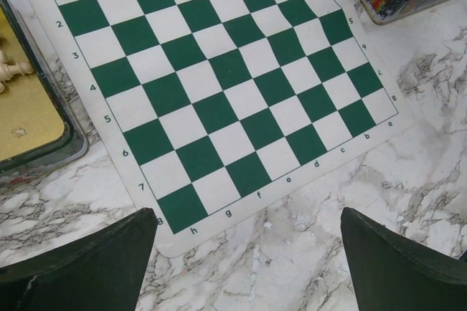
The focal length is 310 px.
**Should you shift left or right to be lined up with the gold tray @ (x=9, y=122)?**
left

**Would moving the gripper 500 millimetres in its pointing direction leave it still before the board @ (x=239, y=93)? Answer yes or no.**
no

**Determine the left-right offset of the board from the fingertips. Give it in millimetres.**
16 millimetres left

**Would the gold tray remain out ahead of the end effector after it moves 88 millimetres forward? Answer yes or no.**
yes

